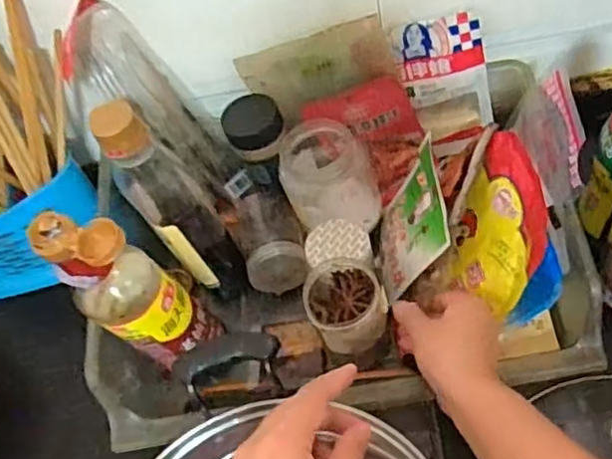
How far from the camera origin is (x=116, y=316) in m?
0.547

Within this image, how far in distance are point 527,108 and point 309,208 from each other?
0.730ft

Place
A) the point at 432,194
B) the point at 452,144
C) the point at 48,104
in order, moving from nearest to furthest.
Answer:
1. the point at 432,194
2. the point at 48,104
3. the point at 452,144

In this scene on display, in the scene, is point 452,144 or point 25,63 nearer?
point 25,63

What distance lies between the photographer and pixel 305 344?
64.6cm

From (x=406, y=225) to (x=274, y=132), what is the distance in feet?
0.500

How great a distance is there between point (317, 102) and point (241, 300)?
20.9cm

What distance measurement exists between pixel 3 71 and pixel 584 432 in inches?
23.88

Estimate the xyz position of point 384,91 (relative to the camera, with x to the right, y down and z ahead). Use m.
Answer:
(0.076, -0.132, 0.656)

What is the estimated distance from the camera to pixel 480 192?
0.571 m

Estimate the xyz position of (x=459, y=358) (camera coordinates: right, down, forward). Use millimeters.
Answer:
(106, 89, 458)

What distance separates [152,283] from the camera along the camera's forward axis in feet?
1.791

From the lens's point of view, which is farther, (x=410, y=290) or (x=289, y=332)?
(x=289, y=332)

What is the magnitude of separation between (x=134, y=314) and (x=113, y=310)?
1.5cm

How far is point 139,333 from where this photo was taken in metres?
0.558

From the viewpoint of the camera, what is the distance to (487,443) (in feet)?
1.383

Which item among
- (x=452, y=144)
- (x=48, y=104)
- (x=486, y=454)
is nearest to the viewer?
(x=486, y=454)

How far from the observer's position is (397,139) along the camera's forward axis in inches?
27.67

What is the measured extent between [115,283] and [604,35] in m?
0.512

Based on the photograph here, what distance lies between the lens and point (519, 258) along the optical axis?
0.519 meters

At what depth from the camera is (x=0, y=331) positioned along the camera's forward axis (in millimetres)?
782

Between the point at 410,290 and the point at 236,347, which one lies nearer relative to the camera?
the point at 236,347

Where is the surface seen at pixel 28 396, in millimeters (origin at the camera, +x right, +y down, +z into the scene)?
(-297, 183, 788)
